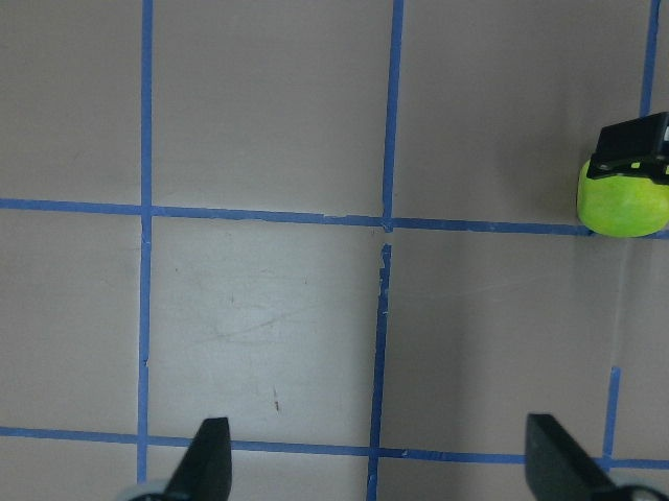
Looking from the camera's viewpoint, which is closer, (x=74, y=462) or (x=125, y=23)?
(x=125, y=23)

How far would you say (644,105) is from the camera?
466 mm

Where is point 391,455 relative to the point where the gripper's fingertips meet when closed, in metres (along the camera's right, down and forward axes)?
(0.044, 0.153, 0.341)

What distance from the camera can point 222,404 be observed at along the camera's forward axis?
498mm

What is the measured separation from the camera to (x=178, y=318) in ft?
1.608

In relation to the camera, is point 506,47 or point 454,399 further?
point 454,399

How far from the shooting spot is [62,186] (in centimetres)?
47.8

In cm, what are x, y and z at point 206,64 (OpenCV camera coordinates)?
(-12.6, -18.1, 46.6)

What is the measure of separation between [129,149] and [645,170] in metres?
0.445

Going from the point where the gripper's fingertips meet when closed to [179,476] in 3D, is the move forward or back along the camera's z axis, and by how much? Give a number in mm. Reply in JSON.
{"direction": "back", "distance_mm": 47}

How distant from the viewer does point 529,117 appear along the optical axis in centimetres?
46.7

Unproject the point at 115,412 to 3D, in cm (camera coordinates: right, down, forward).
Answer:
(-22.9, 16.6, 50.0)

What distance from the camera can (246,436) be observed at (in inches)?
19.71

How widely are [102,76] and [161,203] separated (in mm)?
133

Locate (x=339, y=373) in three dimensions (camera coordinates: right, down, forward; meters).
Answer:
(0.002, 0.123, 0.494)

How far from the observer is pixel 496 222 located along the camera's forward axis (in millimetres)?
477

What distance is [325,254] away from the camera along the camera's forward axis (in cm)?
48.2

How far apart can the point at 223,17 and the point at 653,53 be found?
0.413 m

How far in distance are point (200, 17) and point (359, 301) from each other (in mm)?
314

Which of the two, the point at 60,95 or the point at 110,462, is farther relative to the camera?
the point at 110,462

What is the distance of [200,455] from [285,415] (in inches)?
15.50

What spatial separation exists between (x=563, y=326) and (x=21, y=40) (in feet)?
1.974

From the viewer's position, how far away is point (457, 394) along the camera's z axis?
1.622 ft

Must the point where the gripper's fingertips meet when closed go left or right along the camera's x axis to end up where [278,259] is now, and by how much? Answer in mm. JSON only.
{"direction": "left", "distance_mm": 71}

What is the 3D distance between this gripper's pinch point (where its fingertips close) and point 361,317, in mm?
328
